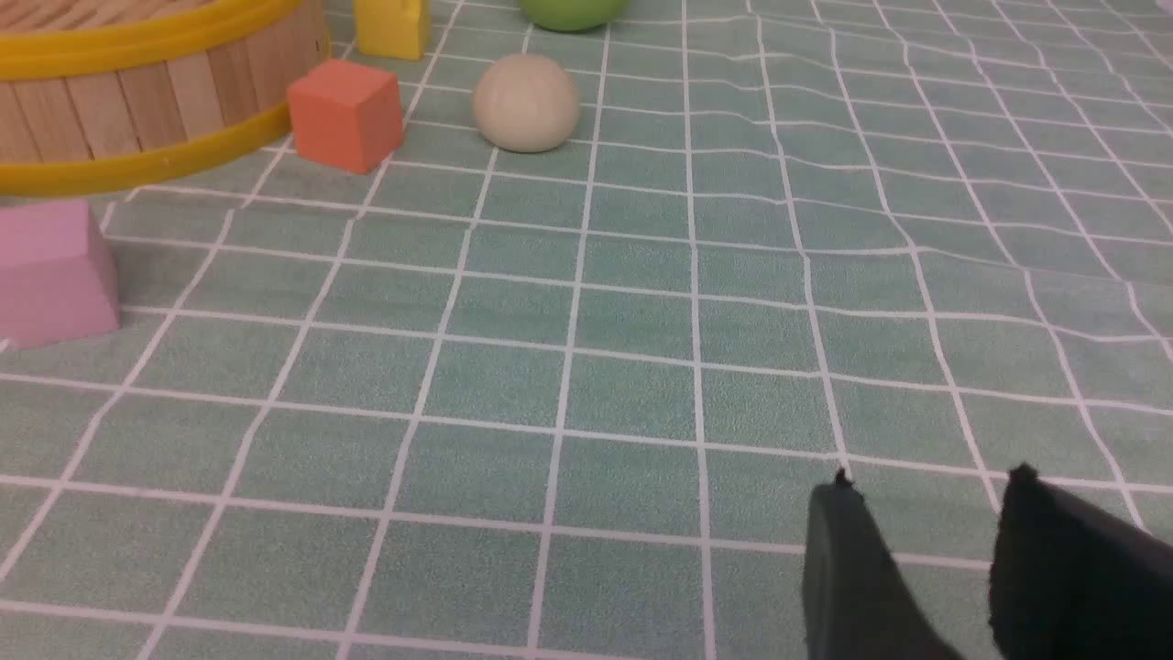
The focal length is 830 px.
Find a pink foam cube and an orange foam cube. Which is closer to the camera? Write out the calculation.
Pink foam cube: at (50, 269), depth: about 28.2 cm
Orange foam cube: at (346, 113), depth: about 37.5 cm
Depths: 28.2 < 37.5
Answer: pink foam cube
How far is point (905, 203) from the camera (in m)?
0.397
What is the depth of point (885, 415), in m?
0.288
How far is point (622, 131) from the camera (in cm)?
43.5
